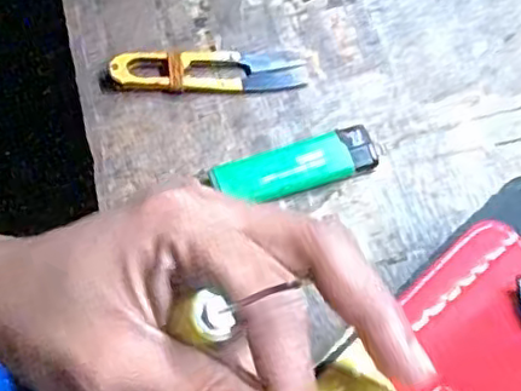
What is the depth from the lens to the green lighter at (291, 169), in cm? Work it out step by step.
Edges: (208, 186), (370, 138)
True size across the line of sight ≈ 8.3 cm
Apparent size = √((370 - 208)² + (186 - 138)²) = 169 px
Focal length ≈ 730 px
Distance = focal length × true size / apparent size = 730 × 8.3 / 169 = 35.9 cm
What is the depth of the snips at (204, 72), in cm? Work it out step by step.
Edges: (103, 72), (307, 72)
True size across the line of sight ≈ 10.8 cm
Apparent size = 307 - 103 = 204 px
Distance = focal length × true size / apparent size = 730 × 10.8 / 204 = 38.6 cm
